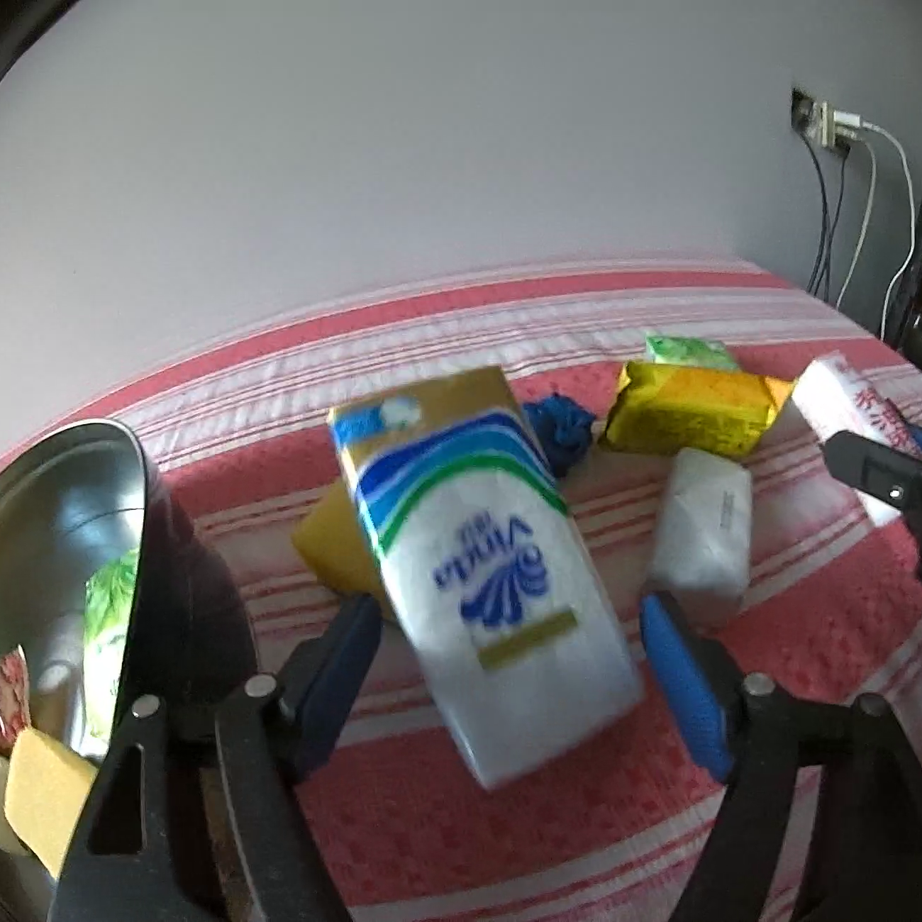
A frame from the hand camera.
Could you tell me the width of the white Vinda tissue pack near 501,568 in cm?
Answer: Best guess: 4.8 centimetres.
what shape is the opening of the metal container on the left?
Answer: Its opening is round.
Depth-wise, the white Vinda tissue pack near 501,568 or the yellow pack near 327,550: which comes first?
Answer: Should be the white Vinda tissue pack.
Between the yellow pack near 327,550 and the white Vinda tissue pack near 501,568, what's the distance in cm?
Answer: Around 6.0 centimetres, point to point.
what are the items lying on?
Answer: They're on a red and white striped cloth surface.
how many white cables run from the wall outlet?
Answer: two white cables
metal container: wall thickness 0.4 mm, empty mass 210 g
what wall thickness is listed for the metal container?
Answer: 0.4 mm
